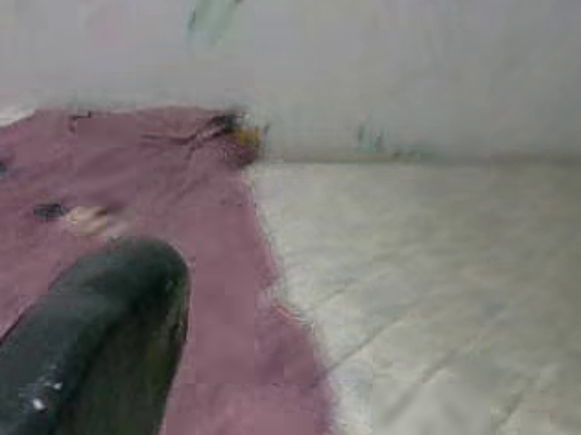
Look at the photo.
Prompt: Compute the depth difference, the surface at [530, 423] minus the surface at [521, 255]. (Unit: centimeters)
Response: -36.2 cm

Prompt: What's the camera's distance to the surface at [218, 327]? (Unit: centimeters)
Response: 85.6 cm

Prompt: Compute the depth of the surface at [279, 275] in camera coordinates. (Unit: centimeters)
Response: 101.0 cm

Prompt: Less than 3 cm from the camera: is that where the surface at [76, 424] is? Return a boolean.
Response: false

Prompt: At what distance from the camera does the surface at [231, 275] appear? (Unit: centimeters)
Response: 95.9 cm

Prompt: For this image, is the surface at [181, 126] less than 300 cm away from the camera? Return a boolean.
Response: true

